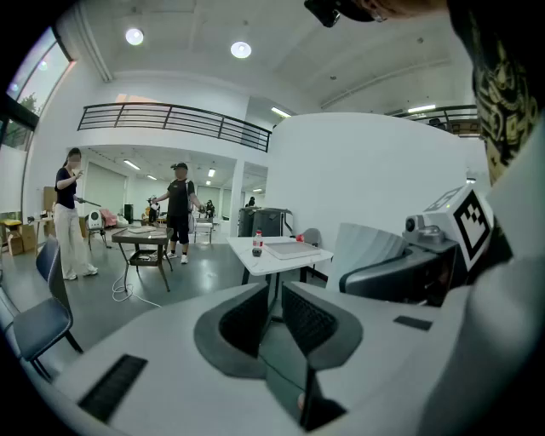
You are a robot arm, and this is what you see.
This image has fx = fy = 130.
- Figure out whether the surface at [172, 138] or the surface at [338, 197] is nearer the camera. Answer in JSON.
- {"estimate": "surface at [338, 197]"}
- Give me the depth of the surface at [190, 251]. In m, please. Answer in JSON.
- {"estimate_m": 2.53}
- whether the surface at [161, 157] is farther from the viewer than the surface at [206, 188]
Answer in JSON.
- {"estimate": false}
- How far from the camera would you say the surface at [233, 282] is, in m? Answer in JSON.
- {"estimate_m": 1.70}
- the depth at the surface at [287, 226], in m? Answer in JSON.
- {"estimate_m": 2.36}
